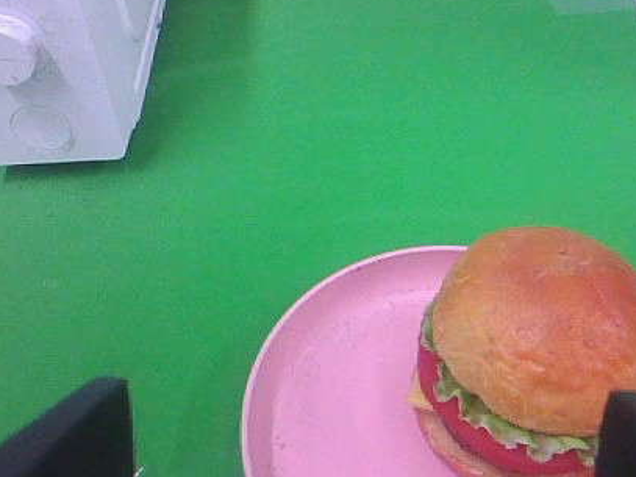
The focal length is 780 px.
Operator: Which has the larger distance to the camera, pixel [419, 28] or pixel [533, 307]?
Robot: Pixel [419, 28], it's more distant.
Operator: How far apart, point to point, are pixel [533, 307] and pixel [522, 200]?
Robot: approx 22.3 cm
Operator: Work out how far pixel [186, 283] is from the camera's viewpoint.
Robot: Close to 46.1 cm.
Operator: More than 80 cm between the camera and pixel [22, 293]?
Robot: No.
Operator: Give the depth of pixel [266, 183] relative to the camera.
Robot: I'd estimate 51.7 cm.
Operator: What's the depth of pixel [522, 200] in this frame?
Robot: Roughly 49.0 cm from the viewpoint.
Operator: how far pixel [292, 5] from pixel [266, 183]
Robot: About 22.1 cm apart.
